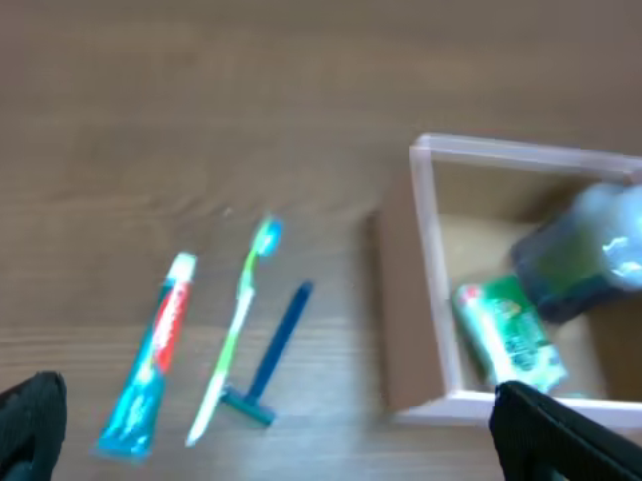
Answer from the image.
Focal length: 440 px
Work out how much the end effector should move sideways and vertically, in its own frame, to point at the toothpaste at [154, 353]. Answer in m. Left by 0.092 m, down by 0.137 m
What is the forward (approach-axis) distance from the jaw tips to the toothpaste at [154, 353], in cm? Approx. 17.3 cm
